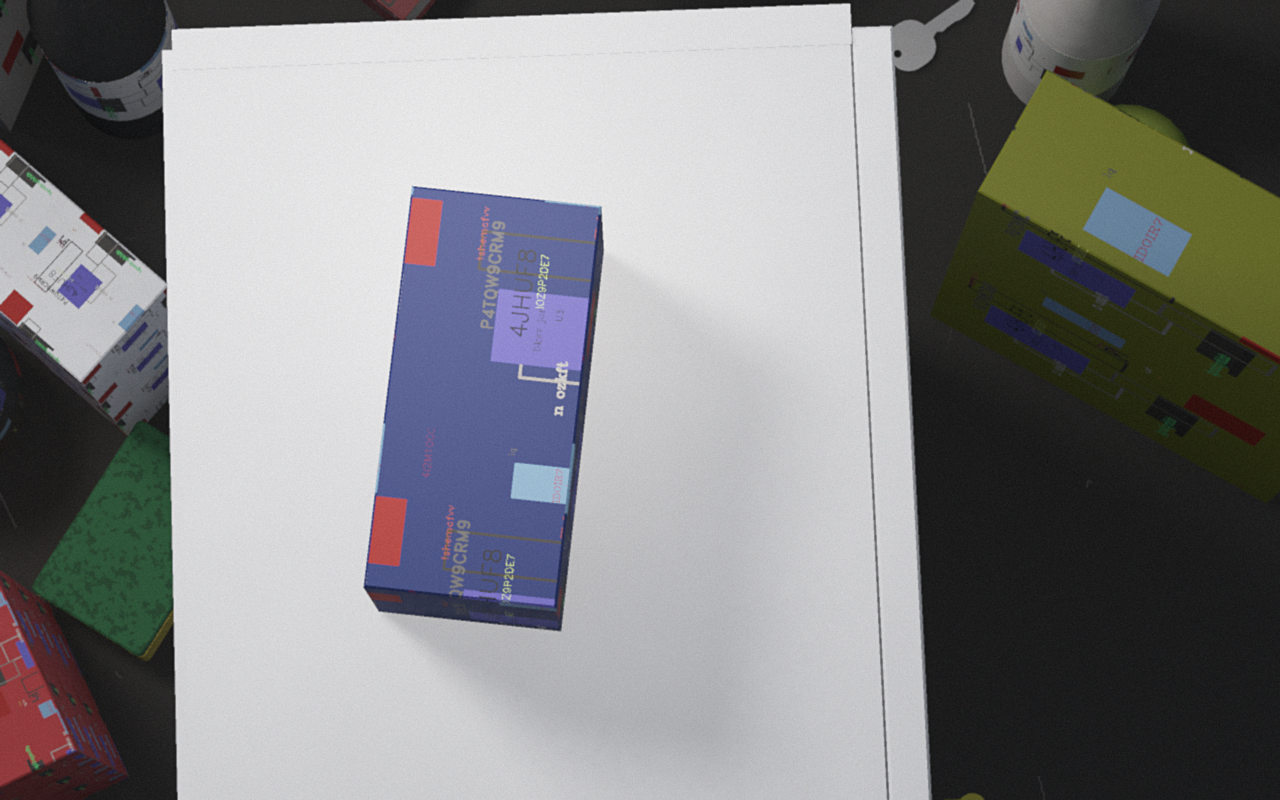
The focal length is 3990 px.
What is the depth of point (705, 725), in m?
1.335
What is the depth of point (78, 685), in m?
1.832
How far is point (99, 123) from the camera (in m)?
1.893
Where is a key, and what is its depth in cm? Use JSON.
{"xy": [921, 37], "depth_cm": 191.7}
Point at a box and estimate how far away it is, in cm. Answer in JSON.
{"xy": [485, 408], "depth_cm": 127.6}
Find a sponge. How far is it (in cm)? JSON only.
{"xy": [121, 550], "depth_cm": 185.2}
